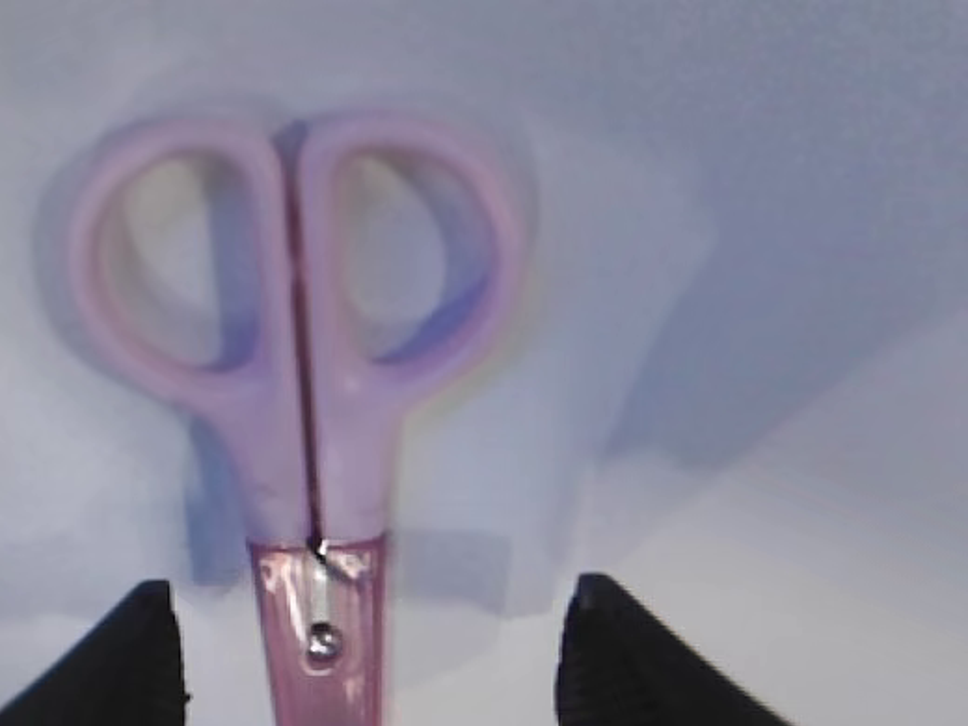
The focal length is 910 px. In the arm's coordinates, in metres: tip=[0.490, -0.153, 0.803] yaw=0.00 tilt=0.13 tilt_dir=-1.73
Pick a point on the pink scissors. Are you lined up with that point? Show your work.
Pink scissors: pixel (313, 561)
Spot straight below the gripper: (366, 574)
Error right in the image ≈ -0.007 m
Error up in the image ≈ 0.002 m
Image right, in the arm's axes = (cos(yaw), sin(yaw)) = (cos(0.00), sin(0.00)) = (1.000, 0.000)
Image up, in the arm's axes = (-sin(yaw), cos(yaw)) = (0.000, 1.000)
Move = error right × image right + error up × image up = -0.007 × (1.000, 0.000) + 0.002 × (0.000, 1.000) = (-0.007, 0.002) m
Goal = tip + move = (0.490, -0.153) + (-0.007, 0.002) = (0.483, -0.151) m
Length of the move = √((-0.007)² + 0.002²) = 0.007 m
Lined up (within 0.02 m)? 0.007 < 0.02, so yes
